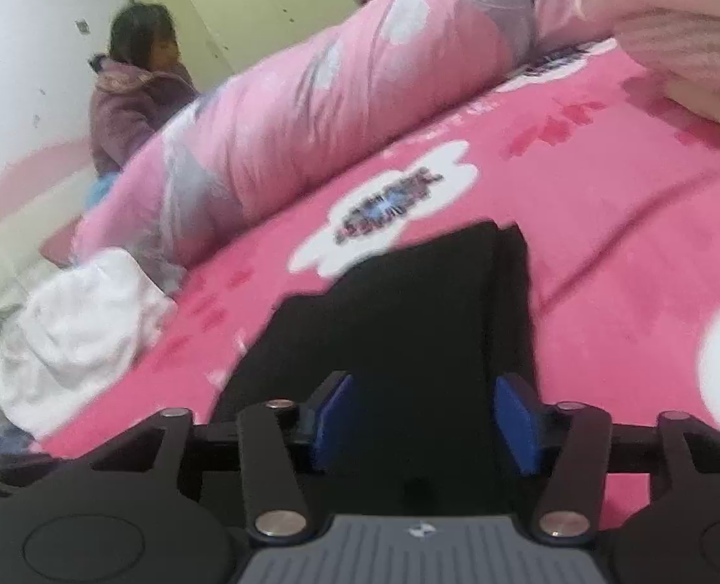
Check whether the distance from the camera to the person at [136, 90] is below 51cm. -> No
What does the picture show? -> A gripper with blue pads faces a black piece of fabric on a pink floral bed, with bundled pink bedding, a white cloth and a dark-haired person beyond.
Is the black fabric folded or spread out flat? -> Folded
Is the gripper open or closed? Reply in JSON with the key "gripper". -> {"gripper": "open"}
Which is farther away in this picture, the surface at [711, 448] or the surface at [219, 36]? -> The surface at [219, 36]
